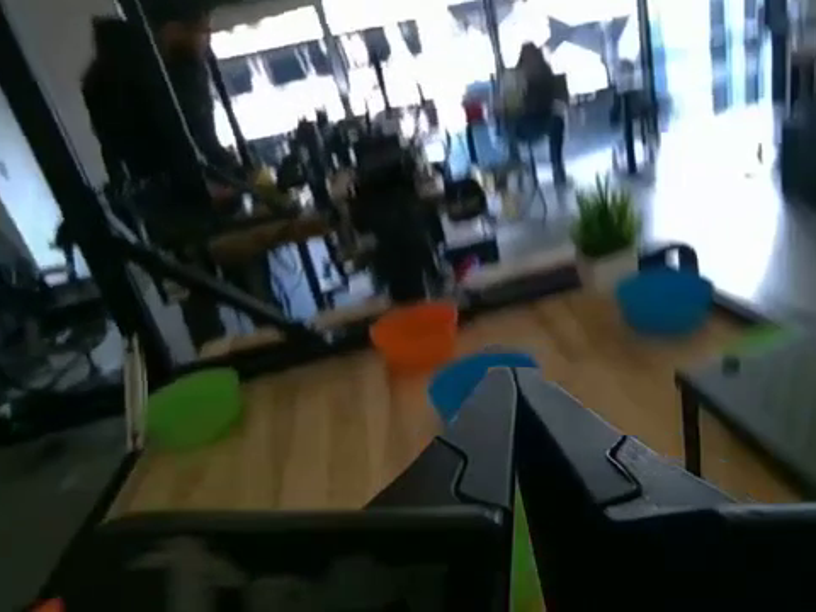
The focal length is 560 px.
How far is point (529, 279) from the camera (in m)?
0.880
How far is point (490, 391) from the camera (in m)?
0.092
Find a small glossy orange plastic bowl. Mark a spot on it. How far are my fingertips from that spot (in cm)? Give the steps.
Where the fingertips would meet: at (526, 398), depth ≈ 10.9 cm
Small glossy orange plastic bowl: at (415, 330), depth ≈ 73.8 cm
Ahead = object depth - fingertip depth = 73.8 - 10.9 = 62.9 cm
Right of the fingertips ≈ -8.6 cm
Down from the fingertips ≈ 1.7 cm
Straight-line distance = √(ahead² + right² + down²) = √(62.9² + (-8.6)² + 1.7²) = 63.5 cm
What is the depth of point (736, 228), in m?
3.315
